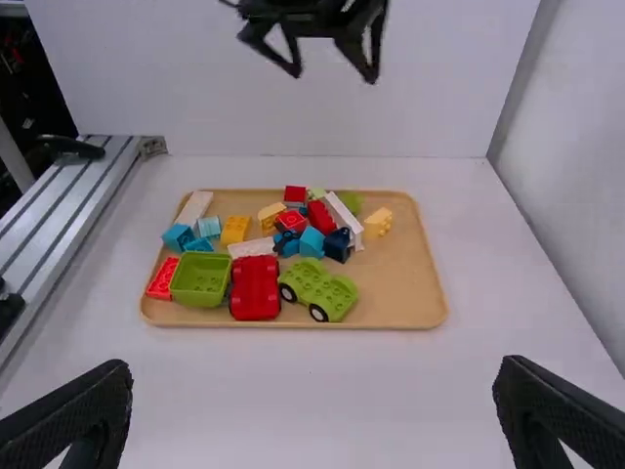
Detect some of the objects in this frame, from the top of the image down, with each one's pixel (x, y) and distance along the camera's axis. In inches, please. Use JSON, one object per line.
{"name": "red toy block", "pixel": [292, 193], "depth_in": 23.9}
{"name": "green toy block", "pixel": [353, 200], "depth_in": 23.6}
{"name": "red toy block", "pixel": [318, 216], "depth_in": 21.9}
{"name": "yellow toy block", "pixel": [267, 216], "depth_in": 22.0}
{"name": "white toy block", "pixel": [343, 217], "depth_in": 21.4}
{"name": "red toy block", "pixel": [290, 220], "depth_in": 22.1}
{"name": "yellow toy block", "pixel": [378, 224], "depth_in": 21.9}
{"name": "blue toy block", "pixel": [208, 227], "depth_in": 22.1}
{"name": "yellow toy block", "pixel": [234, 230], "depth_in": 21.8}
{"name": "blue toy block", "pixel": [178, 235], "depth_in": 20.7}
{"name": "blue toy block", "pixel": [312, 239], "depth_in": 20.7}
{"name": "blue toy block", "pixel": [203, 244], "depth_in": 20.8}
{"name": "white toy block", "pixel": [263, 245], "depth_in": 21.1}
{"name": "blue toy block", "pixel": [336, 247], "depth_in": 20.3}
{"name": "blue toy block", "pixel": [289, 249], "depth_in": 21.0}
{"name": "wooden tray", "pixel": [395, 277], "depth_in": 20.4}
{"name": "green toy block", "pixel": [200, 279], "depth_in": 18.8}
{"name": "red toy block", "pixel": [158, 288], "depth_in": 18.8}
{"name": "red toy block", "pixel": [254, 292], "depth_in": 18.2}
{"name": "green toy car base", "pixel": [328, 297], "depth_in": 18.2}

